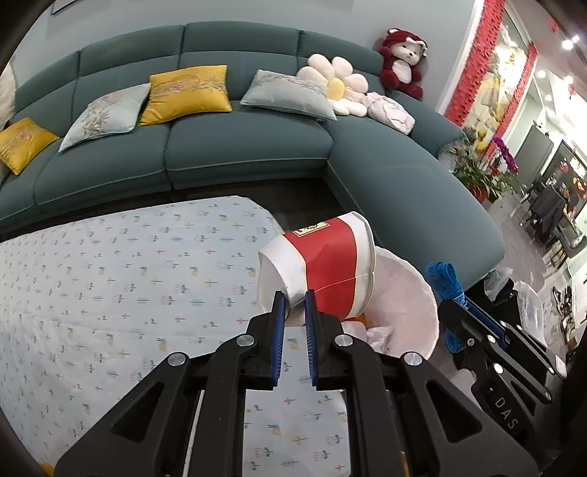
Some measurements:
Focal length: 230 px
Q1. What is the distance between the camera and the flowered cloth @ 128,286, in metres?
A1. 0.303

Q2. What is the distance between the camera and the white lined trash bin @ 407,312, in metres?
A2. 0.431

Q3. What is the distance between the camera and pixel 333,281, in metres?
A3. 0.144

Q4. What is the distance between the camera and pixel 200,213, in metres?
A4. 0.438

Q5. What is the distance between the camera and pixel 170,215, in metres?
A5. 0.419

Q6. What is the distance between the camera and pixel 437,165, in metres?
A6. 0.965

